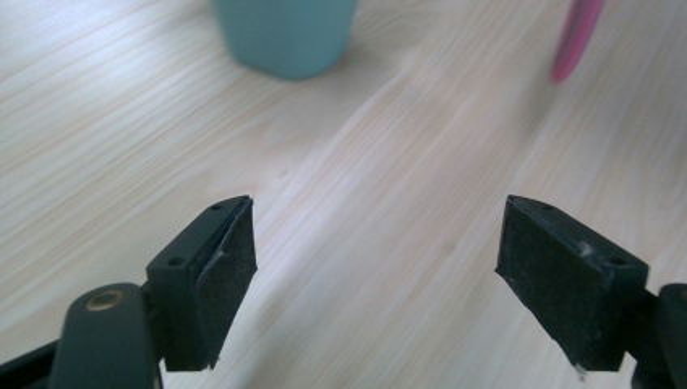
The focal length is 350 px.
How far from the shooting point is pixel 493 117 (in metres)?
0.204

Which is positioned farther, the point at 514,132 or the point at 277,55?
the point at 514,132

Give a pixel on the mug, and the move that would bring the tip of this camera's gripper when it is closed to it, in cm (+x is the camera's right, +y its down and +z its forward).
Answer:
[282,38], offset (-3.9, -8.2, 5.3)

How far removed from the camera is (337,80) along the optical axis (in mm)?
202

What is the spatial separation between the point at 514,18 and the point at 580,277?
0.243 m

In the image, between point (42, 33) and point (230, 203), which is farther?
point (42, 33)

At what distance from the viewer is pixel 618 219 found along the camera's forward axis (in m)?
0.182

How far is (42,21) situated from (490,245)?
26.6 cm

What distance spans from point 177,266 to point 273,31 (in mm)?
133

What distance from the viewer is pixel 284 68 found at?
0.186m

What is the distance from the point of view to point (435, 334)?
149 millimetres

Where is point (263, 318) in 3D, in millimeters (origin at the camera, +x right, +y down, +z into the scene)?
(-33, 50, 143)

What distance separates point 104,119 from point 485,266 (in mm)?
197

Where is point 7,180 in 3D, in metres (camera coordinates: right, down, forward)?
(-0.146, -0.006, 0.152)

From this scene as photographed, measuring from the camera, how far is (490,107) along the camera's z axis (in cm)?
20.7

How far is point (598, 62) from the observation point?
24.0 cm

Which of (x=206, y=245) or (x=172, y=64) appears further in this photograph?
(x=172, y=64)

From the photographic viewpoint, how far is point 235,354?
0.136 metres
